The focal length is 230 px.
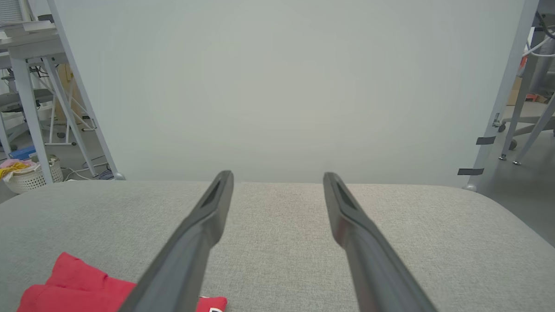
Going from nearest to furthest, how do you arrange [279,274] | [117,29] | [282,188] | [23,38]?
[279,274]
[282,188]
[117,29]
[23,38]

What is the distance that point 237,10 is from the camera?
0.545 metres

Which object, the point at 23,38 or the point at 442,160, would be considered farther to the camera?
the point at 23,38

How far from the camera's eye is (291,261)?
286 millimetres

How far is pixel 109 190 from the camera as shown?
0.483 m

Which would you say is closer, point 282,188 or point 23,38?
point 282,188

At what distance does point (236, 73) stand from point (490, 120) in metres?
0.661

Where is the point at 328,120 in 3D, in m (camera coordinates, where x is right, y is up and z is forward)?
(0.139, 0.096, 0.628)

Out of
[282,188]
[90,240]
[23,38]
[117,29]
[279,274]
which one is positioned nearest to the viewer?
[279,274]

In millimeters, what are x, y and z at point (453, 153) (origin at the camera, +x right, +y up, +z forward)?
(473, 8, 615)

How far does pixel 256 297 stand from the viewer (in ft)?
0.804

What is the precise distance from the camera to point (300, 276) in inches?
10.53

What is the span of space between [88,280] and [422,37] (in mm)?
737

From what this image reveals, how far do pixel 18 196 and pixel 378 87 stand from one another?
91.9 centimetres

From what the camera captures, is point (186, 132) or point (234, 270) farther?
point (186, 132)

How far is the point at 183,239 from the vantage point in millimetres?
70

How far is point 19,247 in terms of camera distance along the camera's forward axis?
0.327 metres

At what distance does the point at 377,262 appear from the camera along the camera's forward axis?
0.066m

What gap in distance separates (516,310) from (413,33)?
53.0cm

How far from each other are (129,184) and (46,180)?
3.336ft

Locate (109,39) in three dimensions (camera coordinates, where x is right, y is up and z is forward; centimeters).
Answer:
(-48.0, 33.6, 61.8)

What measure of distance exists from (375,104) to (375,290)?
1.970 feet

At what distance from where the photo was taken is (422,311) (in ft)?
0.172
